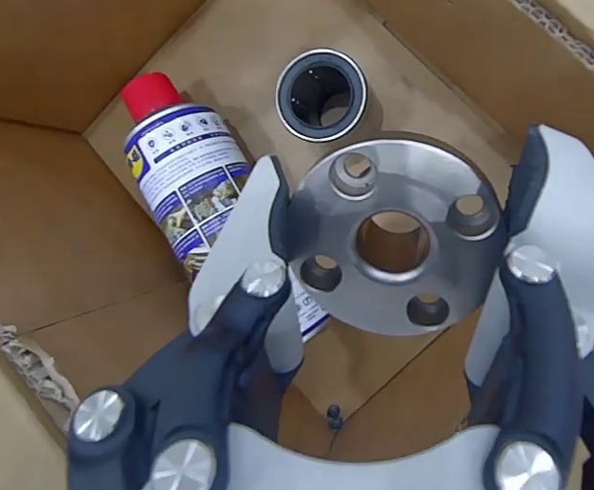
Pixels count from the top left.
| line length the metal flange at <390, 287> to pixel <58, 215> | 9 inches. |
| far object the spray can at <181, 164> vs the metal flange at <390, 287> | The spray can. |
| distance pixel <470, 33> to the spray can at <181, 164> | 7 inches. |
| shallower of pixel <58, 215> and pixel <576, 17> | Pixel <576, 17>. |
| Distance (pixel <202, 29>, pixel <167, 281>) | 7 inches. |
